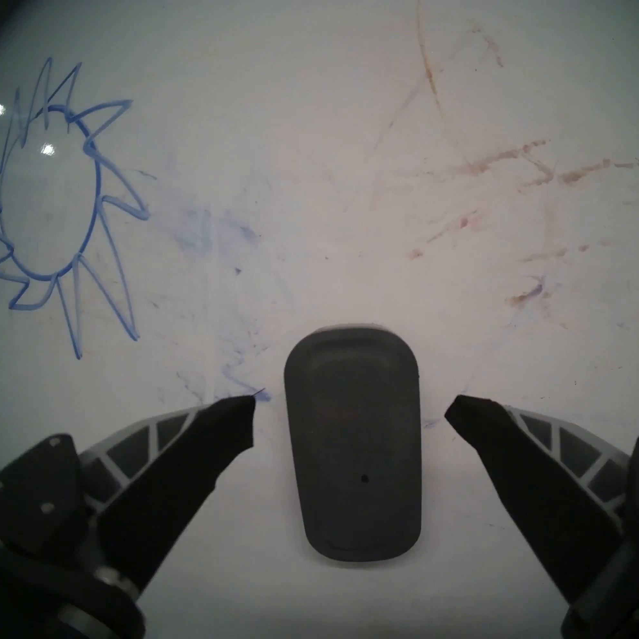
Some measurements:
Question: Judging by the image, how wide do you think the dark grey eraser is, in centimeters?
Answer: I'd put it at 5.9 cm.

